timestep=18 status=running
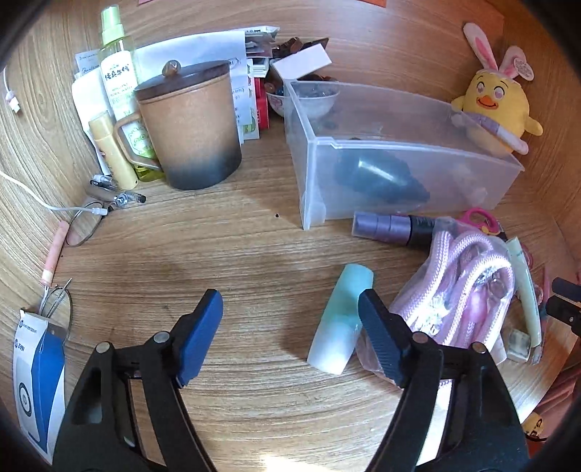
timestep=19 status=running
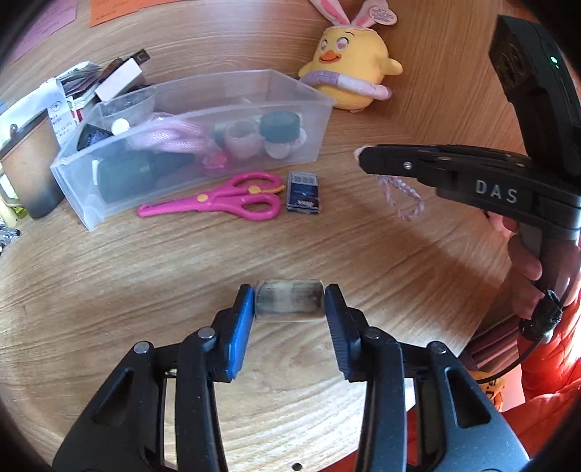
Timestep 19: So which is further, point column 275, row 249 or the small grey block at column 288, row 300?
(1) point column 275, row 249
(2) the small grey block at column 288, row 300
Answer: 1
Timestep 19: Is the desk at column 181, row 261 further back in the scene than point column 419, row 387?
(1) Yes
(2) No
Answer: 1
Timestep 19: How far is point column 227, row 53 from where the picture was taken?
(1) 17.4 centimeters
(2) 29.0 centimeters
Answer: 2
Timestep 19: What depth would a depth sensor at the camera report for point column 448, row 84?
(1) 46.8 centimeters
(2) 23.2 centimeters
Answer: 2
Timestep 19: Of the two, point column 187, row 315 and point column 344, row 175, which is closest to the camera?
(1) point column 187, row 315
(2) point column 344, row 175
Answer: 1
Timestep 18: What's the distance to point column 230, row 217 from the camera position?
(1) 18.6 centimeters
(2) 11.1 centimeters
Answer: 1
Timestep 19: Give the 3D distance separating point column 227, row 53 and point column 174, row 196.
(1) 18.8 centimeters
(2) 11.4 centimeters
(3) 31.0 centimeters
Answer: 3
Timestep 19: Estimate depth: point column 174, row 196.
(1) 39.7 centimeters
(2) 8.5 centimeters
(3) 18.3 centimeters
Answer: 3
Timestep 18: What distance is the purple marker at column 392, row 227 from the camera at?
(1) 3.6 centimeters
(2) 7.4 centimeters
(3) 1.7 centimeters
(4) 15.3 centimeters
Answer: 4
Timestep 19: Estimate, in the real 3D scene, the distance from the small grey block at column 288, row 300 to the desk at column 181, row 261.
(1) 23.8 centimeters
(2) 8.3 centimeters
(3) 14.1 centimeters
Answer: 2
